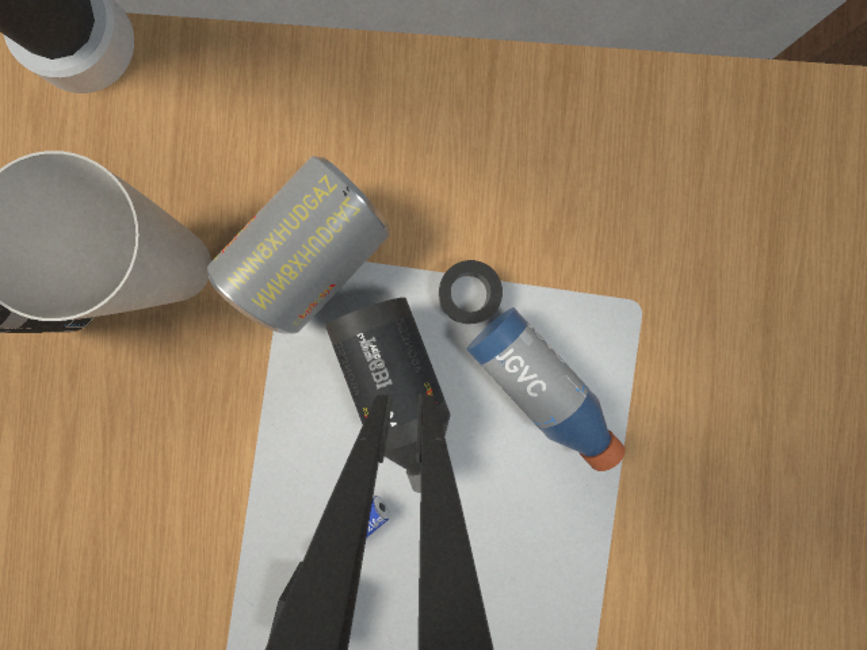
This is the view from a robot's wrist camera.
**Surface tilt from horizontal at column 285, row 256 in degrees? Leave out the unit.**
16

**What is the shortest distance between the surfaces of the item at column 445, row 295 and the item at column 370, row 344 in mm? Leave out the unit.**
25

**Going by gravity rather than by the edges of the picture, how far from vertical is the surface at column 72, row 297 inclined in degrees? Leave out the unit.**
12

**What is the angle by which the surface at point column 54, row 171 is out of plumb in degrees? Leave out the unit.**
10

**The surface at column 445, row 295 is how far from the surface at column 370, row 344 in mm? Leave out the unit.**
77

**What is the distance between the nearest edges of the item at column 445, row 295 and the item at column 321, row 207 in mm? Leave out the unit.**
52

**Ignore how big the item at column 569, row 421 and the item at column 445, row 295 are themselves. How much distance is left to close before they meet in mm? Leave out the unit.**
6

